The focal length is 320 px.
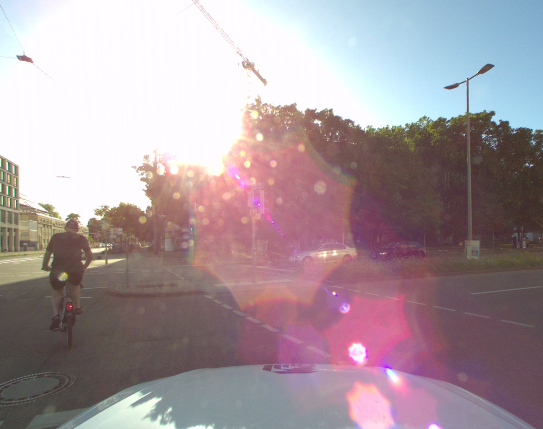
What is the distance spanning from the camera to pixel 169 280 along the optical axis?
1280 centimetres

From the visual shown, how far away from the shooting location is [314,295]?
27.6 feet

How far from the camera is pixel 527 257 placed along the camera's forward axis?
14146 millimetres

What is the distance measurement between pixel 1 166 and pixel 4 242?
58.8 feet

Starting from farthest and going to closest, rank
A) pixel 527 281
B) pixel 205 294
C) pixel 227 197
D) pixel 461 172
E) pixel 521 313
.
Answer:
pixel 461 172
pixel 227 197
pixel 527 281
pixel 205 294
pixel 521 313

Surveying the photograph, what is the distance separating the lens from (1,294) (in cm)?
962

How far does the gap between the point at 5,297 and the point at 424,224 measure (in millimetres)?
33761

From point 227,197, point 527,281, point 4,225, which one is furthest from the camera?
point 4,225

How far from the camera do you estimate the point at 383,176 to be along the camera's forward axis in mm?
34454

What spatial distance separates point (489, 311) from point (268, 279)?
705 cm

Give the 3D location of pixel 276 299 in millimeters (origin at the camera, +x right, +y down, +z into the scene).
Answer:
(147, 2120, 7995)

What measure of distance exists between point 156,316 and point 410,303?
18.1ft

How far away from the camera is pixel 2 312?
22.9 ft

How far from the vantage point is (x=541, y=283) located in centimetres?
981

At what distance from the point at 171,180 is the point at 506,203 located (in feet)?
140

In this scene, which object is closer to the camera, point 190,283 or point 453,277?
point 190,283

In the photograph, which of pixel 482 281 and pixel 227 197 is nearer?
pixel 482 281

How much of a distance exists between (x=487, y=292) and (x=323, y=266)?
4.81m

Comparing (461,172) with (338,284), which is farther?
(461,172)

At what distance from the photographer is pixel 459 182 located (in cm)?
3907

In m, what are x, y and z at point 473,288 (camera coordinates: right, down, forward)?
(5.89, 2.14, 9.06)

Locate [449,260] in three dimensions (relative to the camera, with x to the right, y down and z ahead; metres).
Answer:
(7.53, 1.92, 13.26)

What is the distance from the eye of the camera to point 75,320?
4.40 meters
